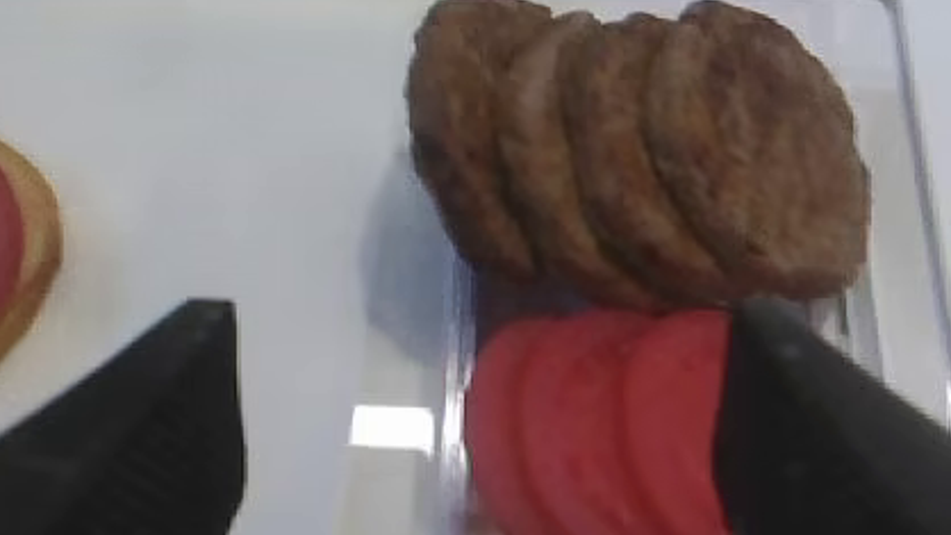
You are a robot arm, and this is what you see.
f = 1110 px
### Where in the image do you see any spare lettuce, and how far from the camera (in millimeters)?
I can't spot any spare lettuce.

### Point to any red slices.
(x=601, y=442)

